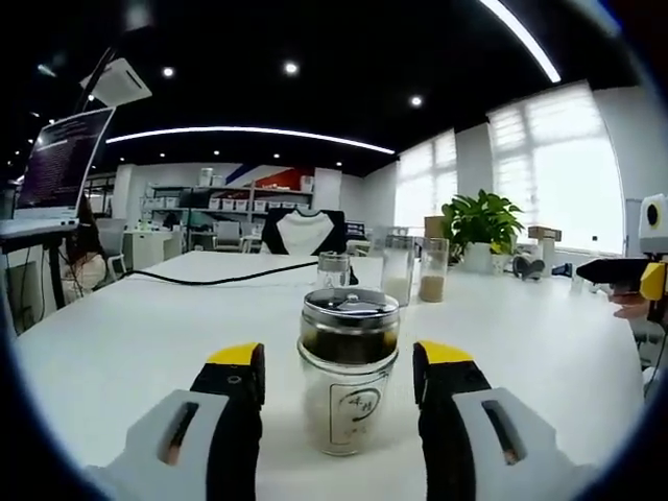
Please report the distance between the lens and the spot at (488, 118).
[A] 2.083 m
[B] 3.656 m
A
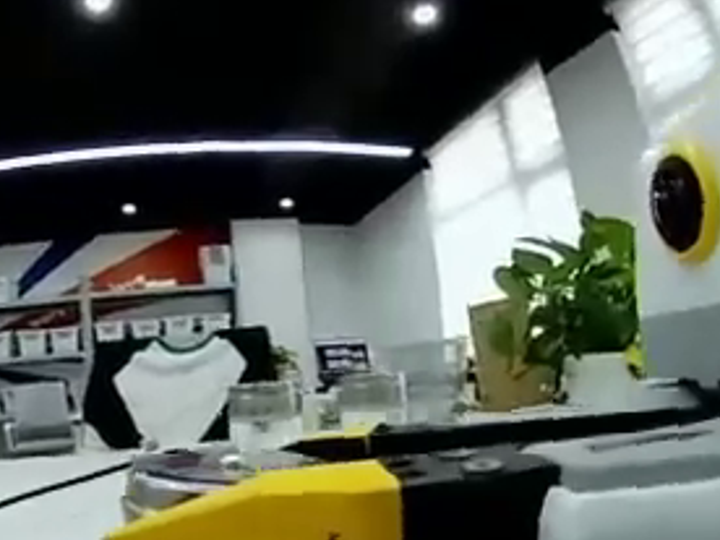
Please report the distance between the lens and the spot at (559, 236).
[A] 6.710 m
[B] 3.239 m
B
